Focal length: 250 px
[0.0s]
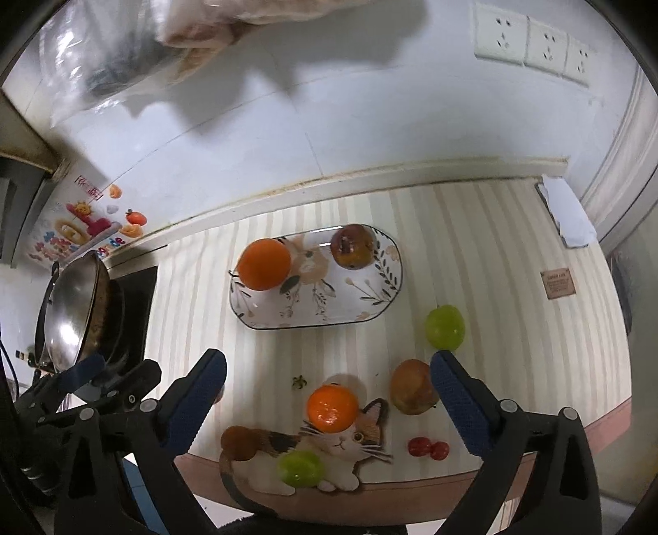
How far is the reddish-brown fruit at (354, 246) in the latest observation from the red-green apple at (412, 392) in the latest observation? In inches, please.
7.8 inches
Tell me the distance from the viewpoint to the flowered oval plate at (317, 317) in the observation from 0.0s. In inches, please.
14.2 inches
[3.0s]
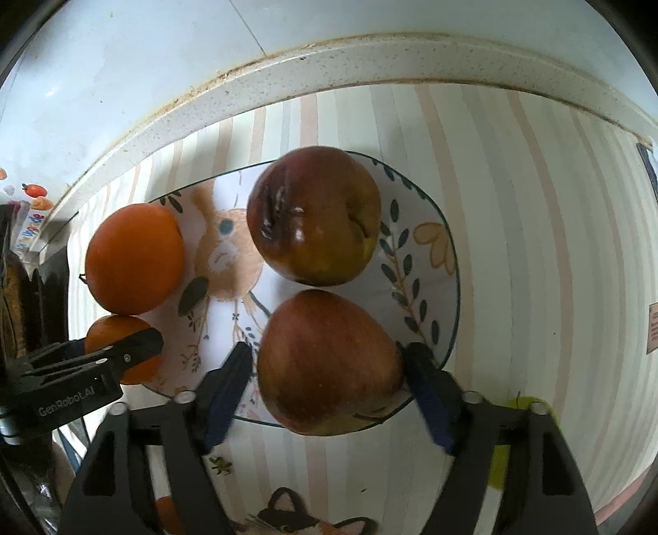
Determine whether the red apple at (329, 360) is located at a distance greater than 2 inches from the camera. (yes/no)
yes
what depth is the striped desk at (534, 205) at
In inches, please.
4.9 inches
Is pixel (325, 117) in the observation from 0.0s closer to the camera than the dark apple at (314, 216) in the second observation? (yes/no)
no
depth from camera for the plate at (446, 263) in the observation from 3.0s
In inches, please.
4.5 inches
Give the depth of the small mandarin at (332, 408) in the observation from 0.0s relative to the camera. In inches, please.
11.0 inches
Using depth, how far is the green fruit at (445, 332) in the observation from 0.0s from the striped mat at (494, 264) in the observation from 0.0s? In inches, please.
6.1 inches
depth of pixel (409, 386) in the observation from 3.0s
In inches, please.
3.8 inches
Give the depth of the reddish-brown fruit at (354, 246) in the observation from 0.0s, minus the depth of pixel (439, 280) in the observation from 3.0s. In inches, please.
8.6 inches
